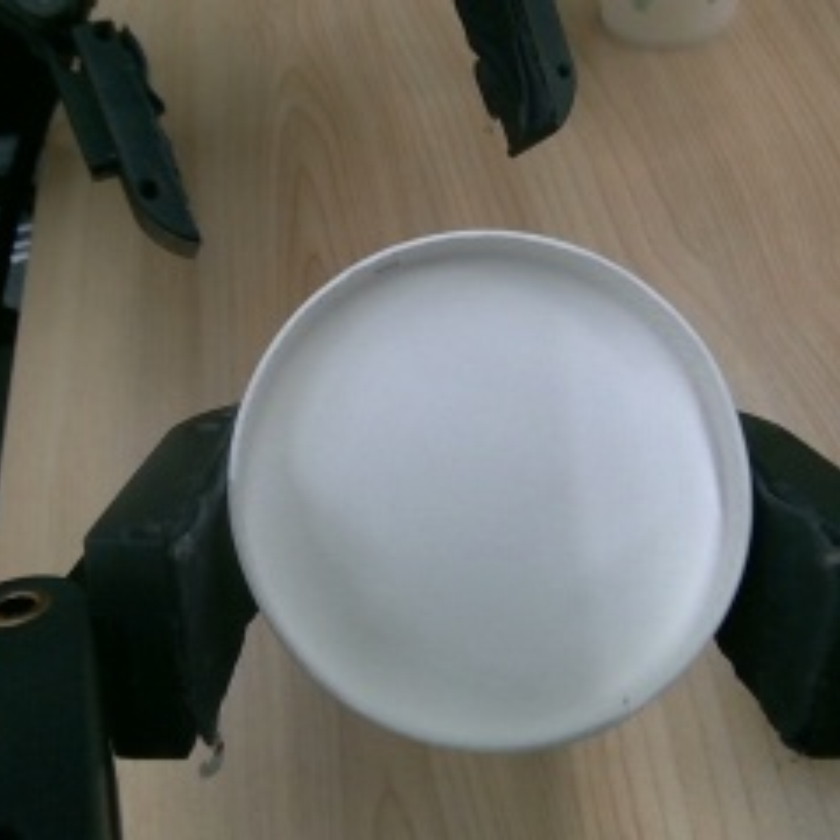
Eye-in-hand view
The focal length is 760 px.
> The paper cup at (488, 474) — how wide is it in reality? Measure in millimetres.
50
